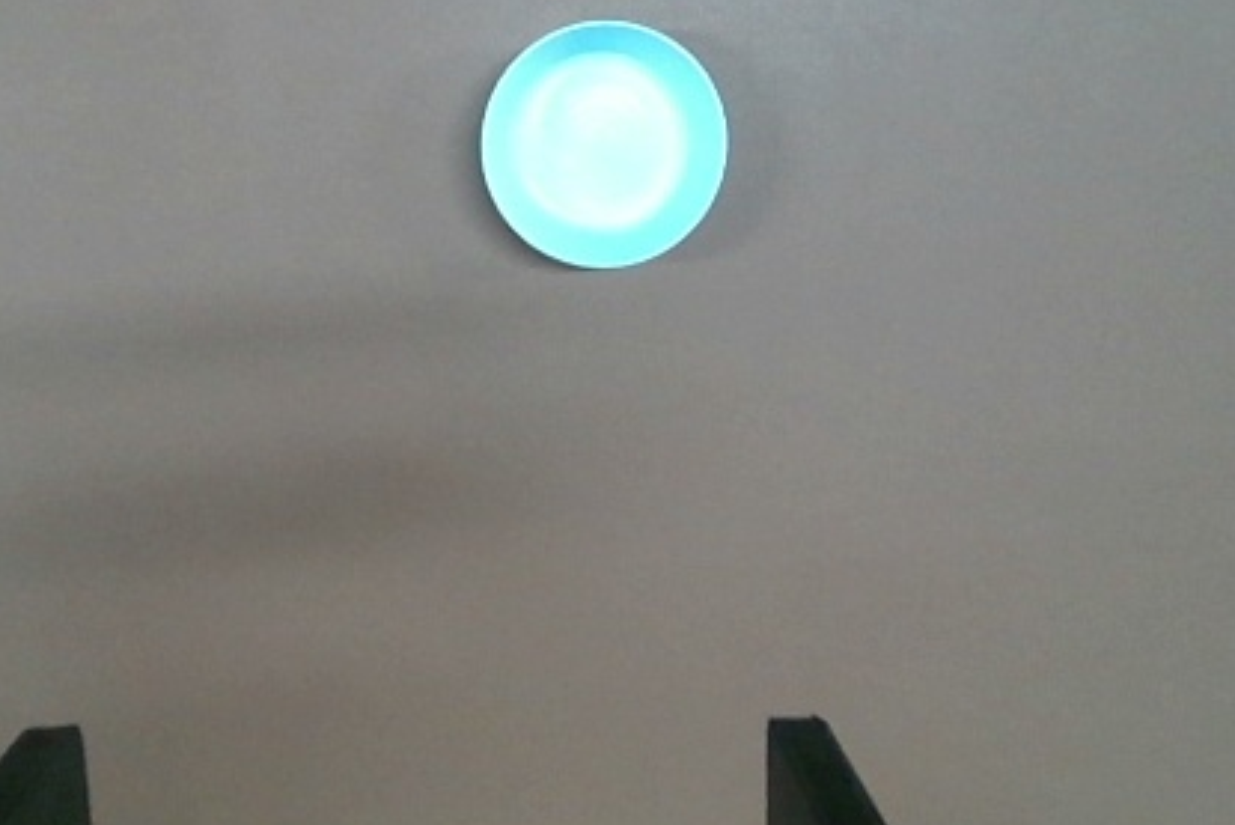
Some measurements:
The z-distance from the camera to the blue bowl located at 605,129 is 58.9 cm.
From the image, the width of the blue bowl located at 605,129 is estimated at 12.1 cm.
